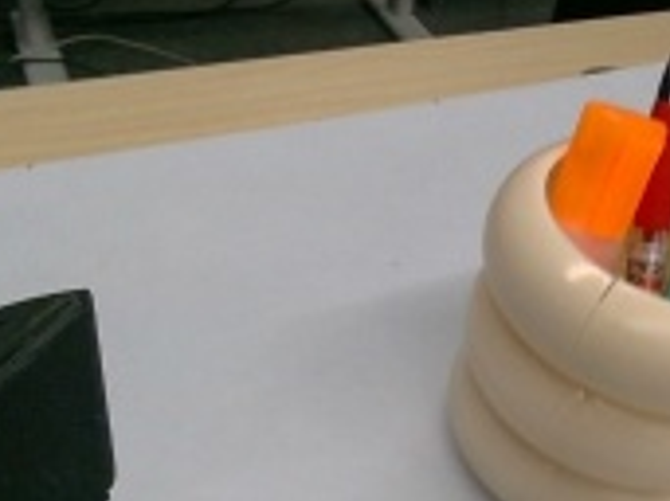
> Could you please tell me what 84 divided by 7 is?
It is 12.
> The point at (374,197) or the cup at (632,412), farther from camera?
Of the pair the point at (374,197) and the cup at (632,412), the one farther out is the point at (374,197).
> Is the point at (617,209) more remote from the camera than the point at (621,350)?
Yes
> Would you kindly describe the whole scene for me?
A cream-coloured, ringed container stands at the right on a pale surface, holding a few items with bright orange and red parts. A dark object is partly in view at the lower left. A light wood-toned strip runs along the far side, with a darker area and a pale cable beyond it.
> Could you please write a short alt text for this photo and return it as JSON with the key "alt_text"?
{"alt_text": "A cream ringed holder with an orange-capped item and a red item in it, on a pale surface with a wood-toned edge"}
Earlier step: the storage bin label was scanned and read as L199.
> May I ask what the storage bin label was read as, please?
It was L199.
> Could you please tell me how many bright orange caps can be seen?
There is one bright orange cap in view.
